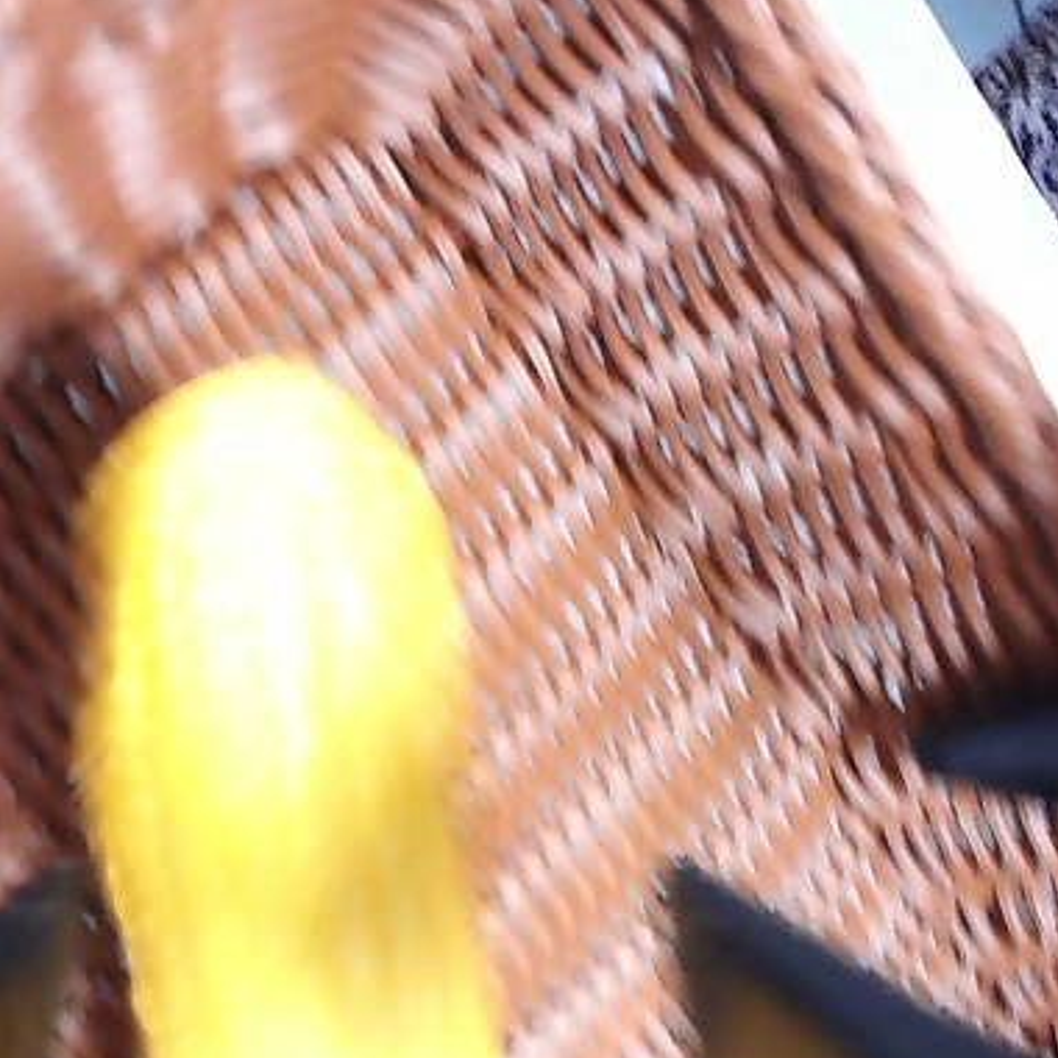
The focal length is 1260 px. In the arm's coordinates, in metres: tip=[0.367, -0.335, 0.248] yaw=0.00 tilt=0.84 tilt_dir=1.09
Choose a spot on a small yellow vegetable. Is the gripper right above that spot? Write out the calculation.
Small yellow vegetable: pixel (285, 817)
Going straight down, the gripper lands at: (196, 961)
Error right in the image ≈ 0.009 m
Error up in the image ≈ 0.019 m
Image right, in the arm's axes = (cos(yaw), sin(yaw)) = (cos(0.00), sin(0.00)) = (1.000, 0.000)
Image up, in the arm's axes = (-sin(yaw), cos(yaw)) = (0.000, 1.000)
Move = error right × image right + error up × image up = 0.009 × (1.000, 0.000) + 0.019 × (0.000, 1.000) = (0.009, 0.019) m
New position = tip + move = (0.367, -0.335) + (0.009, 0.019) = (0.376, -0.316) m
Length of the move = √(0.009² + 0.019²) = 0.021 m
Lined up (within 0.02 m)? 0.021 ≥ 0.02, so no
